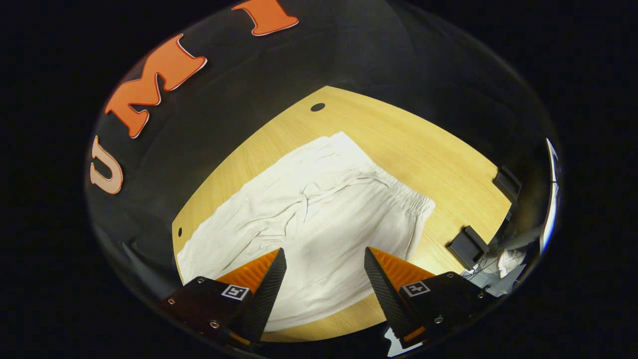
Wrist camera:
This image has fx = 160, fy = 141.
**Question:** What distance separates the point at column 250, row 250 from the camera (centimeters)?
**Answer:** about 29.9 centimeters

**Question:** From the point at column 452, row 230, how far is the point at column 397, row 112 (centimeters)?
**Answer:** about 34.5 centimeters

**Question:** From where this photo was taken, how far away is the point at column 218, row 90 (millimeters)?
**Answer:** about 310 millimeters

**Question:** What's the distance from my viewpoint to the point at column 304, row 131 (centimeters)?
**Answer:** about 42.7 centimeters

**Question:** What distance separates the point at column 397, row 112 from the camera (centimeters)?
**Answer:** about 35.0 centimeters

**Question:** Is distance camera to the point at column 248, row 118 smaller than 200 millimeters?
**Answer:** no

